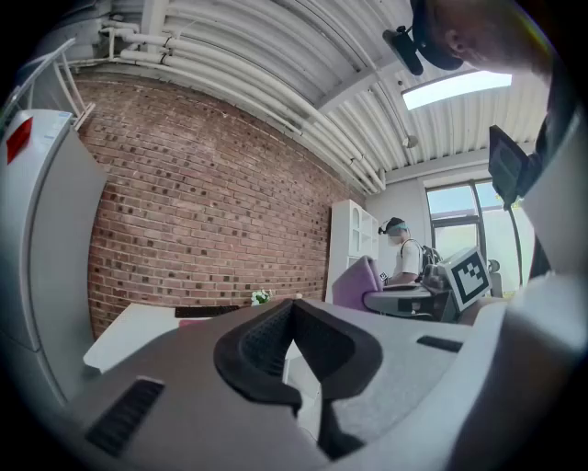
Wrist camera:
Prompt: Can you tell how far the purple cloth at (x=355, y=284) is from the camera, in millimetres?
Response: Around 222 millimetres.

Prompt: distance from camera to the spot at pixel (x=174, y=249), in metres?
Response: Roughly 0.747 metres from the viewpoint.

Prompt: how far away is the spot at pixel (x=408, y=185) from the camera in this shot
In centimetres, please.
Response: That's 209.6 centimetres.

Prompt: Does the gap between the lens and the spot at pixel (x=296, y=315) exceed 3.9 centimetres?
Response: yes

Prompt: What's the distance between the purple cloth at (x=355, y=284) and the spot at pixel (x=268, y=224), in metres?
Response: approx 1.067 metres

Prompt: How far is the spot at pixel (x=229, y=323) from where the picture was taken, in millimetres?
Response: It's about 69 millimetres away.

